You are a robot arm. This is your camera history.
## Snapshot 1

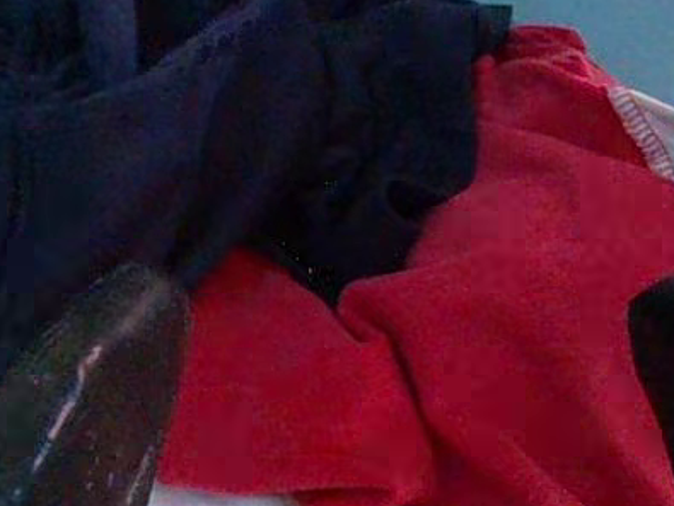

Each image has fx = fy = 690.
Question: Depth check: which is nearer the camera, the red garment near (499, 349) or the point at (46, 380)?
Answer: point at (46, 380)

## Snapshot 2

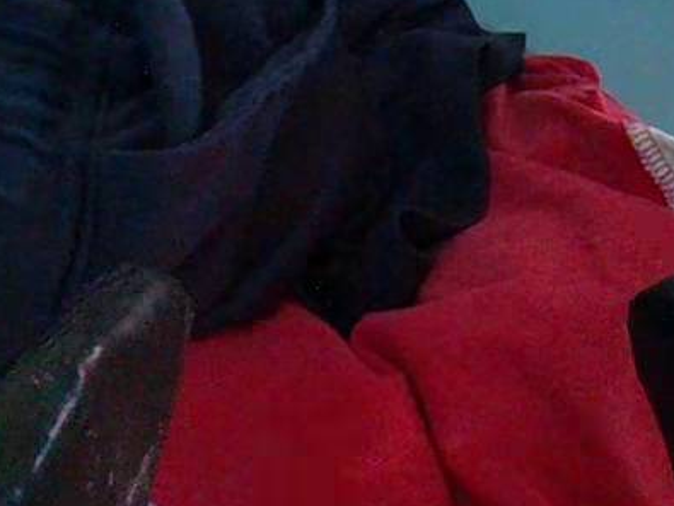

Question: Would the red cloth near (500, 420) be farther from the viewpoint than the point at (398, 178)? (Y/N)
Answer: N

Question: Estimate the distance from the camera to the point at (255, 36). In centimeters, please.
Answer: 19

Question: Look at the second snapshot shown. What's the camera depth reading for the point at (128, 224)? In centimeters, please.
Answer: 16

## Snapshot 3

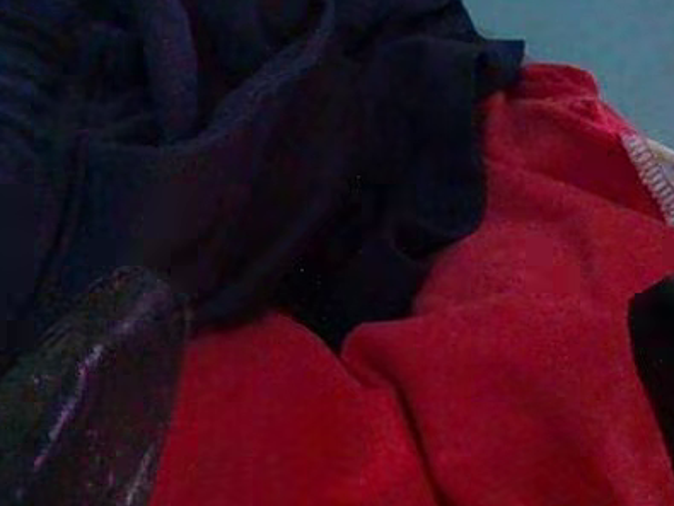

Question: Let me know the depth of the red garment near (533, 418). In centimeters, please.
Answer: 14

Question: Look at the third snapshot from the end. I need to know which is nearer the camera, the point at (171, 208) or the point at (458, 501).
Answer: point at (458, 501)

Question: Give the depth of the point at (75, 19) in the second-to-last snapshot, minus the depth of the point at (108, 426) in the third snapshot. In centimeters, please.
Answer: 11

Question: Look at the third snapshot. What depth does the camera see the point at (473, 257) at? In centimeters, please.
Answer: 19

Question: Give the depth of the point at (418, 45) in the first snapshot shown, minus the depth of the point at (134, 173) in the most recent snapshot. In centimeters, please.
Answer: 7

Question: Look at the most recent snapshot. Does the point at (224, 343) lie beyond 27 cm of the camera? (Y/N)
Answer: N

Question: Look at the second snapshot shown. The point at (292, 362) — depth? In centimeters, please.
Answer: 17

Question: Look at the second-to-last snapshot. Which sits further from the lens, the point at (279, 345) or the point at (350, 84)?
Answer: point at (350, 84)

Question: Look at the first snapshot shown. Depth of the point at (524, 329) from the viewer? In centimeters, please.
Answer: 15

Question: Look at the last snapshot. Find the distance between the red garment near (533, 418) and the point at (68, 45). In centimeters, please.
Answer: 14

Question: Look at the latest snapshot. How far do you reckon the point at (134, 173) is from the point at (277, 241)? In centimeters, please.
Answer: 4

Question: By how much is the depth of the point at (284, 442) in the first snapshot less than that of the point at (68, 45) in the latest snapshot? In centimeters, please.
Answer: 3

